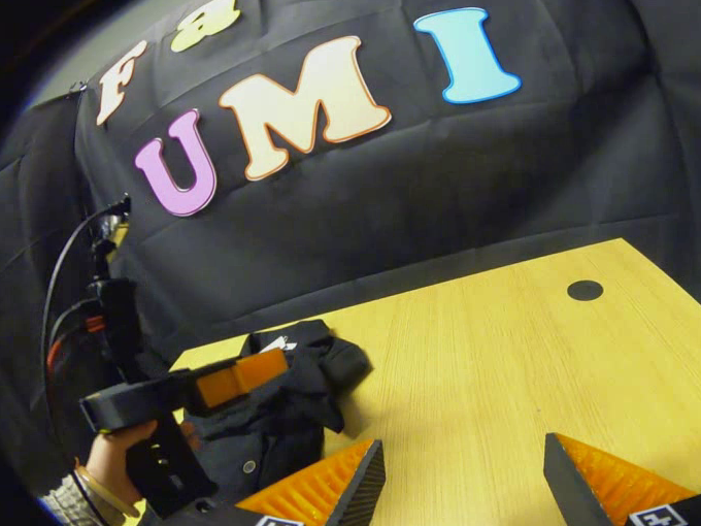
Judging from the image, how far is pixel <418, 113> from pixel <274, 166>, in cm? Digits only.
35
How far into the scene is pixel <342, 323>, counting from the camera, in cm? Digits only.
59
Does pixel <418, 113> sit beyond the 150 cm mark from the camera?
No
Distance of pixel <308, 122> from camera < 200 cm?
Yes
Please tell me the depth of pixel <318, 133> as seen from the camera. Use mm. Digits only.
728
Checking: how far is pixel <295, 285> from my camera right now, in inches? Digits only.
35
